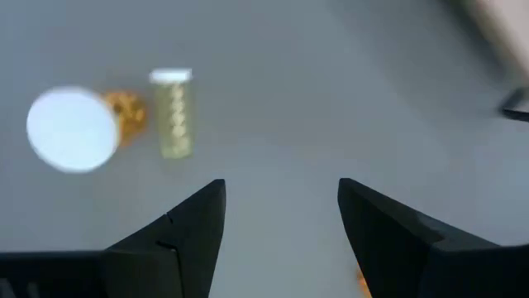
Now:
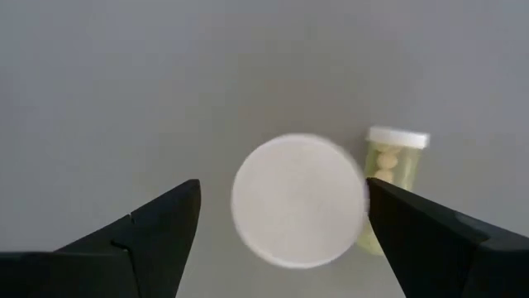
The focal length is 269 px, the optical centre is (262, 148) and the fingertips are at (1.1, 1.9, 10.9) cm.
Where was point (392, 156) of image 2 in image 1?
[177, 89]
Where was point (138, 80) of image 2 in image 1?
out of view
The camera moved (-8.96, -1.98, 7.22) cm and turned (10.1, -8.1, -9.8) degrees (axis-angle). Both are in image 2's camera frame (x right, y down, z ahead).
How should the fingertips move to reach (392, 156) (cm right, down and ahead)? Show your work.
Same point in image 1: (177, 89)
Lens distortion: small
Without the rotation = (177, 89) rotated by (-10.1, 8.1, 9.8) degrees = (225, 129)
Shift in x = 225 - 392 = -167 px
Pixels from centre = 225 - 262 = -37 px
Depth = (focal length × move right - pixels from centre × move ahead) / shift = (269 × (-8.96) - (-37) × 7.22) / (-167) = (-2410.24 - (-267.14)) / (-167) = -2143.1 / (-167) = 12.8 cm
Right of the camera = (x - centre x) × depth / focal length = (392 - 262) × 12.8 / 269 = 6.2 cm
Down from the camera = (y - centre y) × depth / focal length = (156 - 148) × 12.8 / 269 = 0.4 cm
Offset = (right, down, depth) - fingertips = (6.2, 0.4, 12.8) - (1.1, 1.9, 10.9) = (5.1, -1.5, 1.9) cm
Is that point where the fingertips would close? no
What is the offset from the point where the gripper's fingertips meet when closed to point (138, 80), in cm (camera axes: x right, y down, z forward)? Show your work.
Same point in image 1: out of view, so can't triangulate
Estimated depth ≈ 15.7 cm
Right of the camera = (x - centre x) × depth / focal length = (138 - 262) × 15.7 / 269 = -7.2 cm
Down from the camera = (y - centre y) × depth / focal length = (80 - 148) × 15.7 / 269 = -4.0 cm
Offset = (right, down, depth) - fingertips = (-7.2, -4.0, 15.7) - (1.1, 1.9, 10.9) = (-8.3, -5.9, 4.8) cm
Is that point where the fingertips would close? no
